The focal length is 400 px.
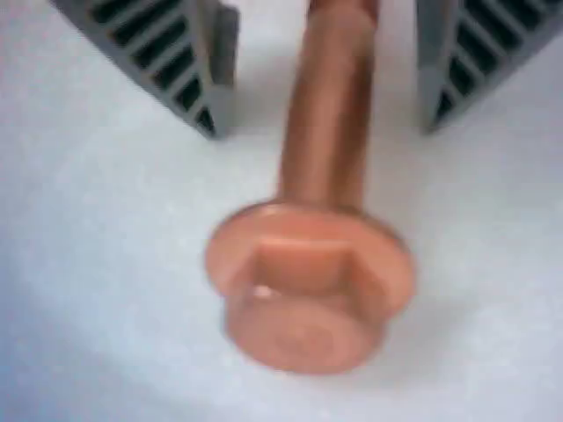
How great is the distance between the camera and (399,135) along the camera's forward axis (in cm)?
10.6

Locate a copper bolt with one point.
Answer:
(317,265)

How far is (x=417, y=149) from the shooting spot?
10.9cm
